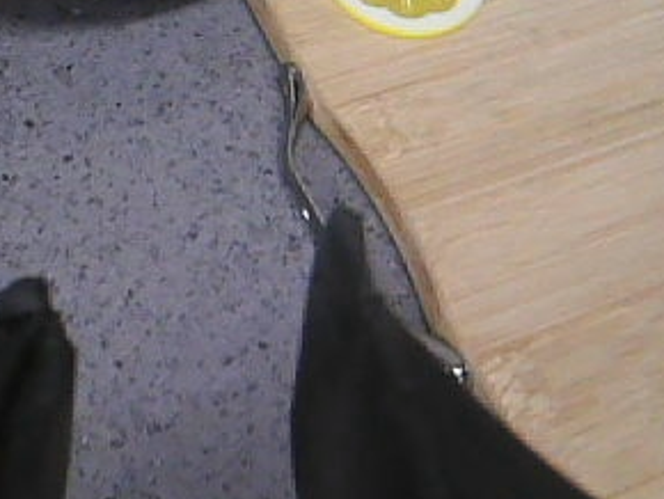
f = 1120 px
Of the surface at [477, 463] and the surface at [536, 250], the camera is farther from the surface at [536, 250].
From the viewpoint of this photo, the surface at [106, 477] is 30.1 centimeters away.
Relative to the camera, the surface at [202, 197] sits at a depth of 34.3 centimeters.
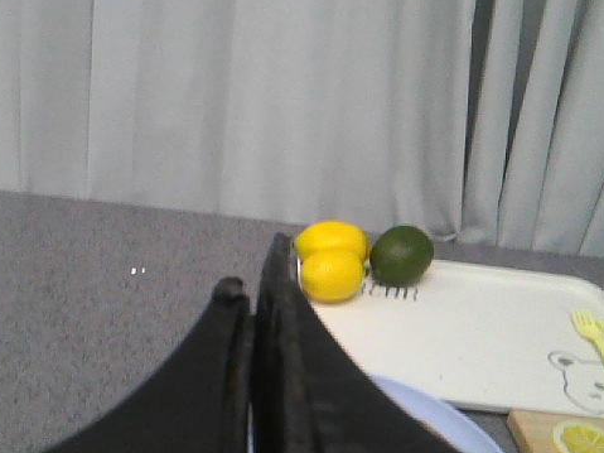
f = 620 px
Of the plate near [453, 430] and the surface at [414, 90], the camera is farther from the surface at [414, 90].
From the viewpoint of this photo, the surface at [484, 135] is 82.7 centimeters away.
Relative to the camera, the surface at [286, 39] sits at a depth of 76.3 centimeters.
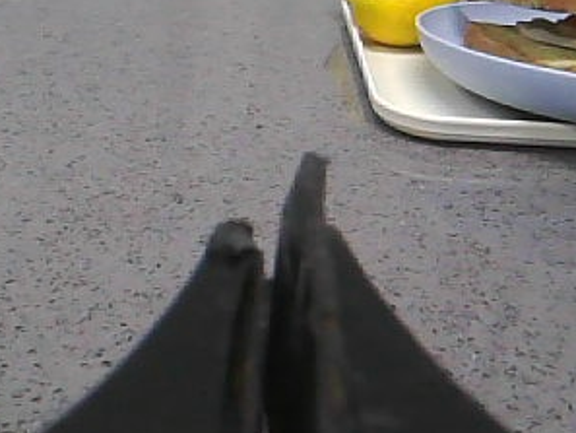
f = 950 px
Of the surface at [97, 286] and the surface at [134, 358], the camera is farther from the surface at [97, 286].
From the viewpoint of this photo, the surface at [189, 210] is 37.7 centimeters away.
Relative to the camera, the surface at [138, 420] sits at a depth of 7.3 centimeters.
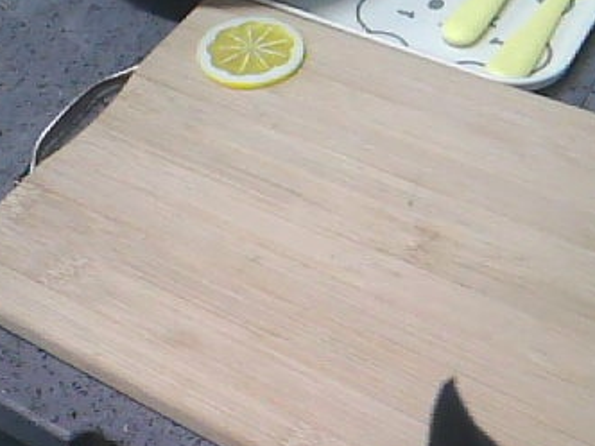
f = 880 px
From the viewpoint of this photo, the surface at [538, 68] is 48.2 centimeters away.
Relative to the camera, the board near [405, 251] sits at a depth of 39.2 centimeters.
